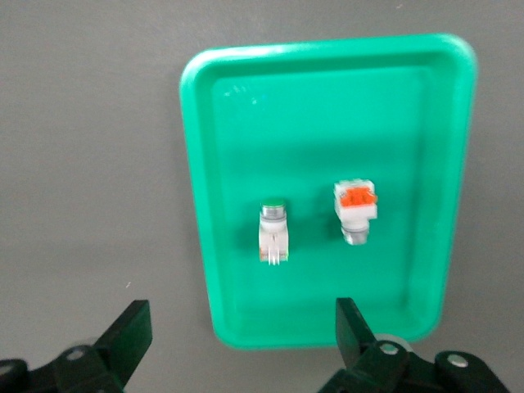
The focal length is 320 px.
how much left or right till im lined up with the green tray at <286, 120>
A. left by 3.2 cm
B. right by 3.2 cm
B

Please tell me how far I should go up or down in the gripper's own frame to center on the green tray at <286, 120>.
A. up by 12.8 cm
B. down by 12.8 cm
A

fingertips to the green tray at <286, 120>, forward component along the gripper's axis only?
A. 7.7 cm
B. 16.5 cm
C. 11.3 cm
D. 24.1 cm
B

